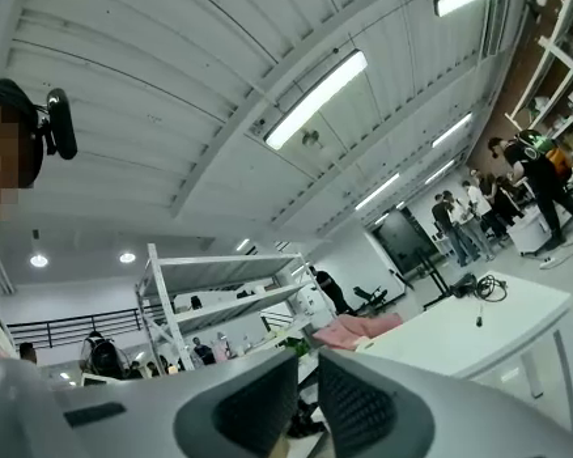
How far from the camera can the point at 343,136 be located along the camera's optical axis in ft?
8.85

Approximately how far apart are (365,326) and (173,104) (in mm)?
2736

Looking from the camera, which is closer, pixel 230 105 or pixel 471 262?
pixel 230 105

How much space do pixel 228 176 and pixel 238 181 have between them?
0.598ft

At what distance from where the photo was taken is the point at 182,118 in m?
1.52

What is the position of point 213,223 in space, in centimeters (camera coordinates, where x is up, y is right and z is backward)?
(9.5, -104.9, -279.6)

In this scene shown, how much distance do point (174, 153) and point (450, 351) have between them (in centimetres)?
230.8

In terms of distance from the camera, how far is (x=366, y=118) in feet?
8.36

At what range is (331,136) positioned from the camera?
8.531ft

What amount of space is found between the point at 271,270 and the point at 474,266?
3867mm

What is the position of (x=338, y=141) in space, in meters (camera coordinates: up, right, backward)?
(1.293, 0.739, -2.746)

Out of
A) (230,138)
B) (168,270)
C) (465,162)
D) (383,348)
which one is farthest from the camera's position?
(465,162)

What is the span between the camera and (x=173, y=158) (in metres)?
1.78

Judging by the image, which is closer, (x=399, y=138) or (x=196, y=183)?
(x=196, y=183)

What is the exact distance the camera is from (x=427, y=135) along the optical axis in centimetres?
357.7

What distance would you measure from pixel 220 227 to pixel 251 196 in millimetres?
637

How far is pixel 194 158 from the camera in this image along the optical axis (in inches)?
75.43

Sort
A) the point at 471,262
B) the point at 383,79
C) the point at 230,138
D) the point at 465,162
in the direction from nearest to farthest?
1. the point at 230,138
2. the point at 383,79
3. the point at 471,262
4. the point at 465,162

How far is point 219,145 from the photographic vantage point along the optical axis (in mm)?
1779

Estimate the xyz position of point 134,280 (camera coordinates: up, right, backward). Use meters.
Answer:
(-1.694, -5.437, -5.968)

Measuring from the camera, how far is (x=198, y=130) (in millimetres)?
1689

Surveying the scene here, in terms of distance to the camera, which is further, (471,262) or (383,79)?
(471,262)

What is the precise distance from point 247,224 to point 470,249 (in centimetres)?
462.3
